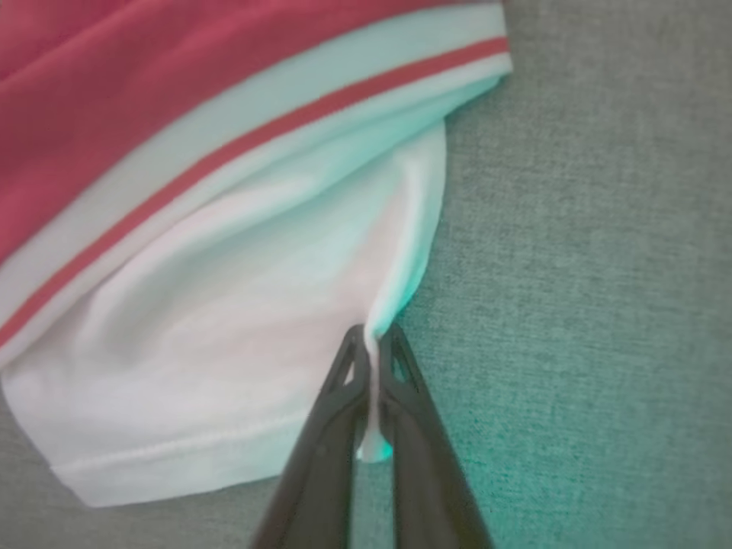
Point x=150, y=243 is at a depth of 0.094 metres.
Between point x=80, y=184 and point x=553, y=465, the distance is 0.138 metres.
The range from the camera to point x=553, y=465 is 0.095 metres.
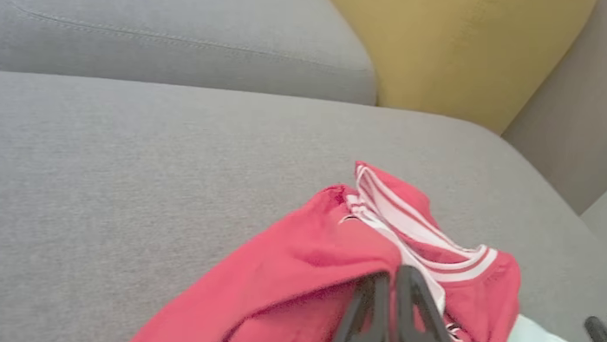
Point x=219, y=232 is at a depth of 0.341 metres.
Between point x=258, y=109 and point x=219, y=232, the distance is 0.205 metres.
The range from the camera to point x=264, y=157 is 0.441 metres.
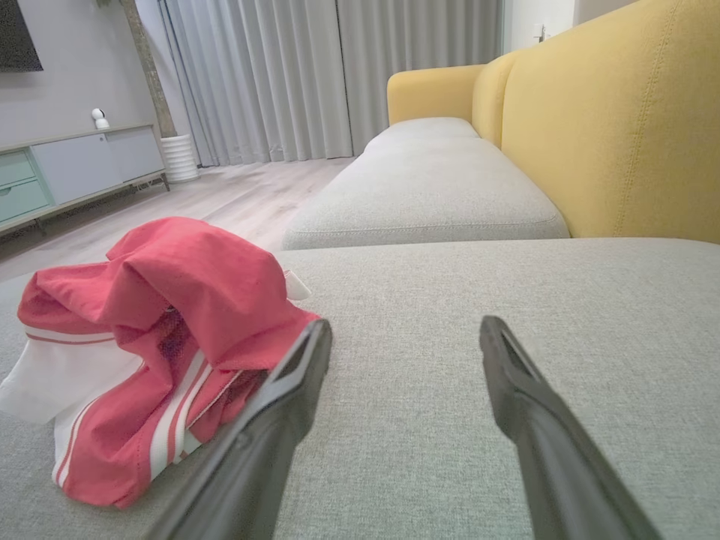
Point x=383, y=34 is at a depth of 3.458 metres.
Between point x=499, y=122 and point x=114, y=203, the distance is 2.801 metres.
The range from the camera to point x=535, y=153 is 0.984 metres.
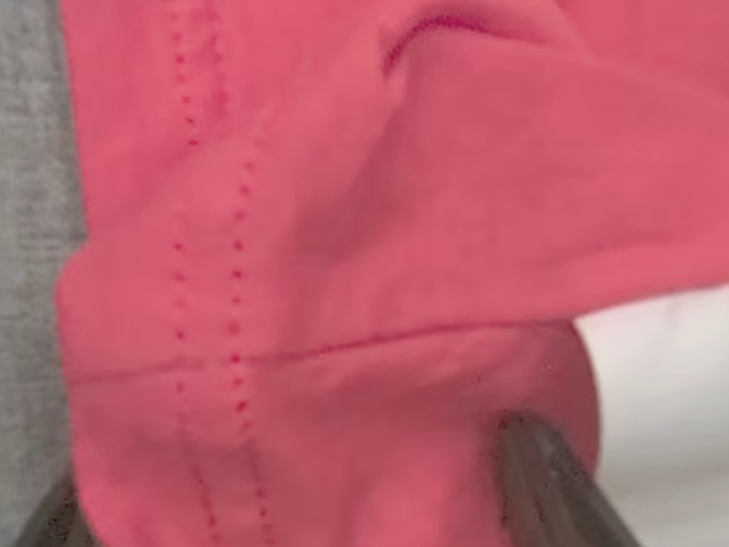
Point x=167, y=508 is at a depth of 0.085 metres.
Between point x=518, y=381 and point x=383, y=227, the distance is 0.023 metres.
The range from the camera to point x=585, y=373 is 0.099 metres.
